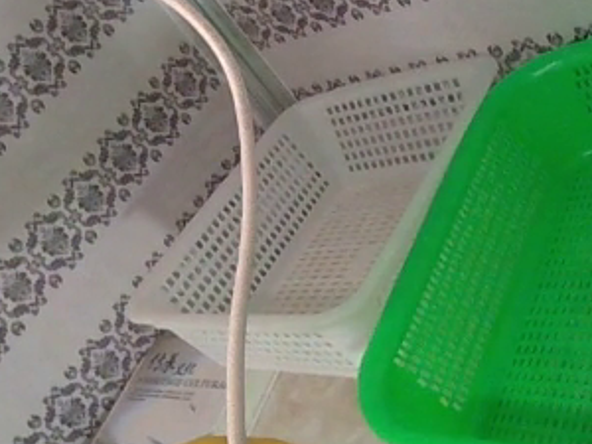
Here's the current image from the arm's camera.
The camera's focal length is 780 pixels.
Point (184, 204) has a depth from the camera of 88.4cm.
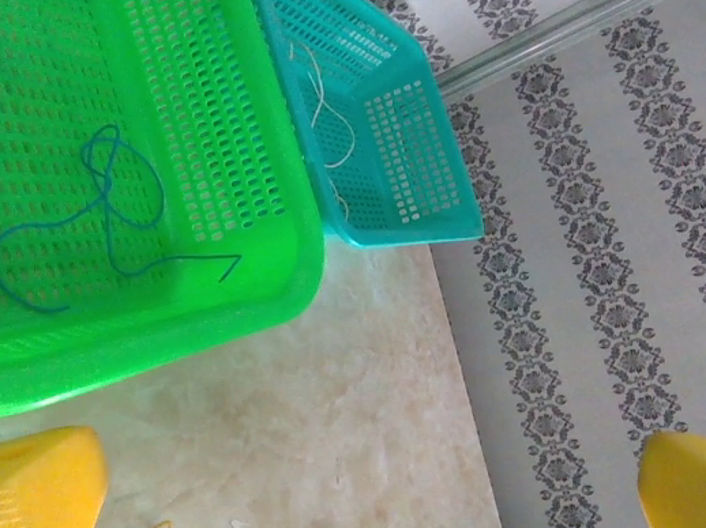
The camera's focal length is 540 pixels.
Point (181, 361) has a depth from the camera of 34.6cm.
